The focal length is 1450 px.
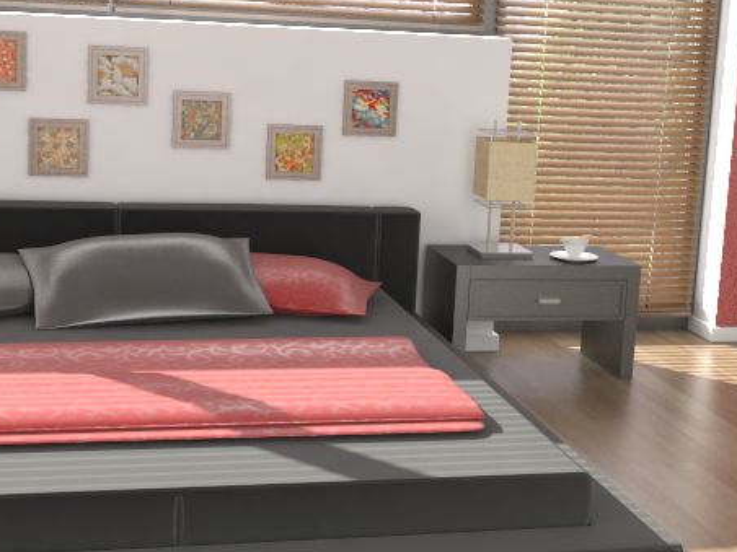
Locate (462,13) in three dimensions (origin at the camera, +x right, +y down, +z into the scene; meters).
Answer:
(0.37, -1.03, 5.66)

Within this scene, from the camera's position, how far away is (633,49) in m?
5.86

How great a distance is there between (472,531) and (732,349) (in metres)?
2.90

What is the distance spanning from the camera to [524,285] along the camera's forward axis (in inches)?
201

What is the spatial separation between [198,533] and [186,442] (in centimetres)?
33

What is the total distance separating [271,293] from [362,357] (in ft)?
2.15

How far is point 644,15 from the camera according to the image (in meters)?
5.84

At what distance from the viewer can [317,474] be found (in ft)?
10.4

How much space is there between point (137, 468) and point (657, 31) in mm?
3423

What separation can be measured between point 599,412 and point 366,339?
1.05 meters

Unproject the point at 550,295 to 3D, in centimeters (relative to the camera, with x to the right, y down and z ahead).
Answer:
(65, 7, 515)

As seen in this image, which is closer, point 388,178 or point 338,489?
point 338,489

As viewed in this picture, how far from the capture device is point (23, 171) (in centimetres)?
508

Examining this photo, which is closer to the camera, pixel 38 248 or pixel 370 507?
pixel 370 507

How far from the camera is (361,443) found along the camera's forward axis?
338cm

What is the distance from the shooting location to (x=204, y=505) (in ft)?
10.00

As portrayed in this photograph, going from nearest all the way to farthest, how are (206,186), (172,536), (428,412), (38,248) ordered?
(172,536) → (428,412) → (38,248) → (206,186)

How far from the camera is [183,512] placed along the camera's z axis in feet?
9.98

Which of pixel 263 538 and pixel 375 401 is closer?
pixel 263 538

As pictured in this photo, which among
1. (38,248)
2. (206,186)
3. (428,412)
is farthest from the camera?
(206,186)

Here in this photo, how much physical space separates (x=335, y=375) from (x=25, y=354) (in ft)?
2.76

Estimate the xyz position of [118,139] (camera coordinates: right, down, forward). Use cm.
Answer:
(-88, -48, 513)

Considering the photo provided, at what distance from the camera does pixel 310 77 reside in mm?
5236
